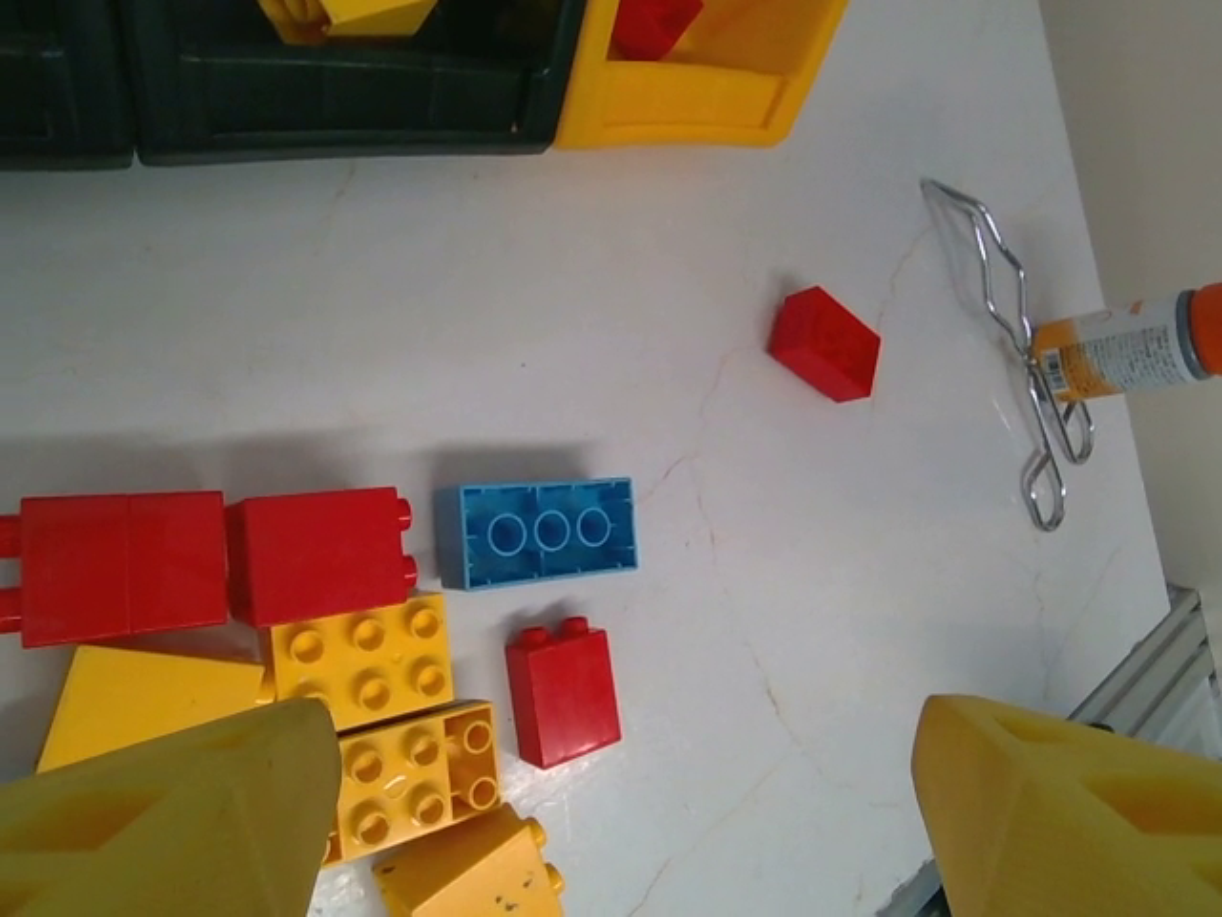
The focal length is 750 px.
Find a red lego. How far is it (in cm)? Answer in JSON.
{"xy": [562, 686], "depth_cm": 24.3}
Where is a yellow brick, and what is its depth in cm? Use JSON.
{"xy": [375, 663], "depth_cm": 20.5}
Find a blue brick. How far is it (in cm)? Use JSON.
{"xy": [554, 530], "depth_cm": 24.4}
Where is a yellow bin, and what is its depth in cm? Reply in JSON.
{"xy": [736, 77], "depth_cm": 28.0}
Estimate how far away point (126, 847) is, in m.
0.061
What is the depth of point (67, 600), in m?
0.158
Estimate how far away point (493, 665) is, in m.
0.247
